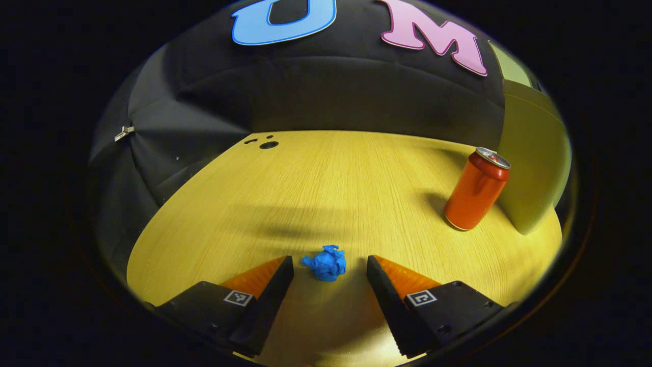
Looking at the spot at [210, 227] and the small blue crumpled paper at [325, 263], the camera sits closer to the small blue crumpled paper at [325, 263].
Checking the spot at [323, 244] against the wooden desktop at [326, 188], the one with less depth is the spot at [323, 244].
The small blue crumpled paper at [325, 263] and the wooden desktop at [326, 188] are fourteen centimetres apart.
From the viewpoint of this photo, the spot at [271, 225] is nineteen centimetres away.
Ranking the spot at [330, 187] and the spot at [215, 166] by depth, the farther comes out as the spot at [215, 166].
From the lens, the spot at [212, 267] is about thirteen centimetres away.
